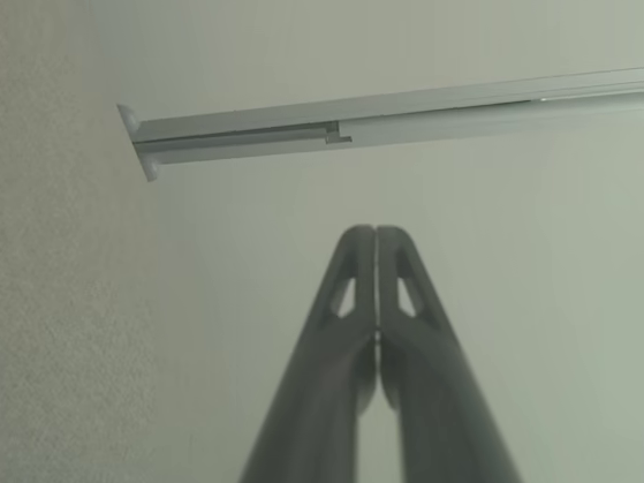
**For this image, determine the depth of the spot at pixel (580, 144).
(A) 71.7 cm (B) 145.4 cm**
(A) 71.7 cm

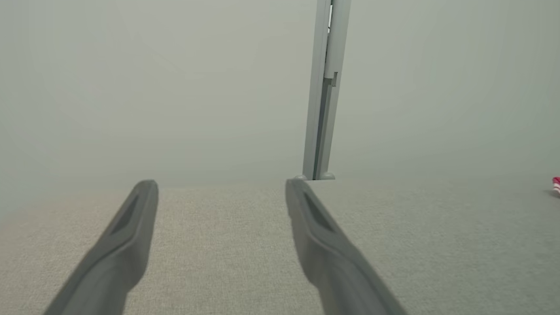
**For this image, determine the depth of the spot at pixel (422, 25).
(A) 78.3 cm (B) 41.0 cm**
(A) 78.3 cm

